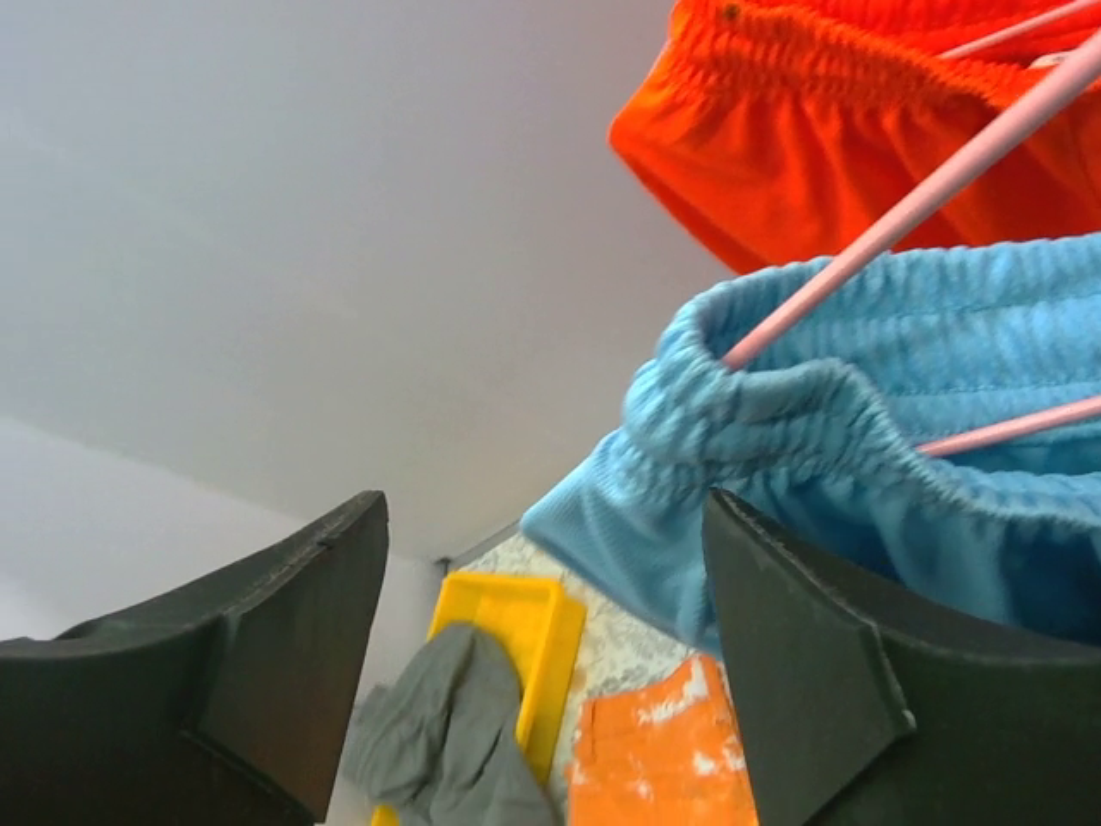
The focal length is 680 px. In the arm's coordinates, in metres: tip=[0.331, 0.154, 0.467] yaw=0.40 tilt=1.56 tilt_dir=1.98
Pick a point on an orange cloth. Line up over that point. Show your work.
Orange cloth: at (781, 121)
Spot straight below the gripper: (609, 537)
Error right in the image ≈ 0.056 m
Error up in the image ≈ 0.201 m
Image right, in the arm's axes = (cos(yaw), sin(yaw)) = (cos(0.40), sin(0.40)) = (0.921, 0.389)
Image up, in the arm's axes = (-sin(yaw), cos(yaw)) = (-0.389, 0.921)
Move = error right × image right + error up × image up = 0.056 × (0.921, 0.389) + 0.201 × (-0.389, 0.921) = (-0.027, 0.207) m
New position = tip + move = (0.331, 0.154) + (-0.027, 0.207) = (0.304, 0.361) m
Length of the move = √((-0.027)² + 0.207²) = 0.209 m
Lined up before the move (within 0.02 m)? 0.209 ≥ 0.02, so no
